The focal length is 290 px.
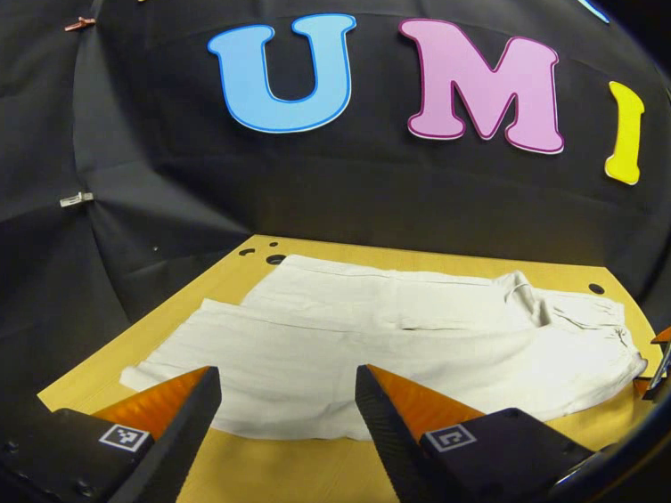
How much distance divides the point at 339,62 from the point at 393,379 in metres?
0.56

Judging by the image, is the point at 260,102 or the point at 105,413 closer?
the point at 105,413

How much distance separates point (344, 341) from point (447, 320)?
0.627ft

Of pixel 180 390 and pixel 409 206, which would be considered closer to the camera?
pixel 180 390

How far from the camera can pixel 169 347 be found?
0.37 m

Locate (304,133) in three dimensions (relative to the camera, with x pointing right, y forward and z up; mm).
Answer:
(-58, 542, 279)

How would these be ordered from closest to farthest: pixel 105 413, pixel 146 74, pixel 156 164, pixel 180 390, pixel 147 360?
pixel 105 413 → pixel 180 390 → pixel 147 360 → pixel 146 74 → pixel 156 164

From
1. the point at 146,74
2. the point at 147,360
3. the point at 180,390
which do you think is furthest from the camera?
the point at 146,74

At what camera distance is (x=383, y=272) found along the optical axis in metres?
0.61

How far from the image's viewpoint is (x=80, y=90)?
42.6 centimetres

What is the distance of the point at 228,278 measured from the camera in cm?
58.1

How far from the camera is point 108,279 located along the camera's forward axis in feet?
2.17

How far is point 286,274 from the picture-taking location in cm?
60.0

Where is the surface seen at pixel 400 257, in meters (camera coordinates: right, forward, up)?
(0.157, 0.671, -0.017)

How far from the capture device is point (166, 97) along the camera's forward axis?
52.1cm

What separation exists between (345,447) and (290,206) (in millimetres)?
578

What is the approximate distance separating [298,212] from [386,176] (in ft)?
0.77

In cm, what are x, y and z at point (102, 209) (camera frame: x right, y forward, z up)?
(-65.6, 60.2, 13.5)

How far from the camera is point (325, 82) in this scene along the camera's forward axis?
0.46 m

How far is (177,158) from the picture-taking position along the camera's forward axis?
0.64 meters

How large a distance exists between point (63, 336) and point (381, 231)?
951mm

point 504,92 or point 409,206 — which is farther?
point 409,206

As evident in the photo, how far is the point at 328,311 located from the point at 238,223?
42.2cm
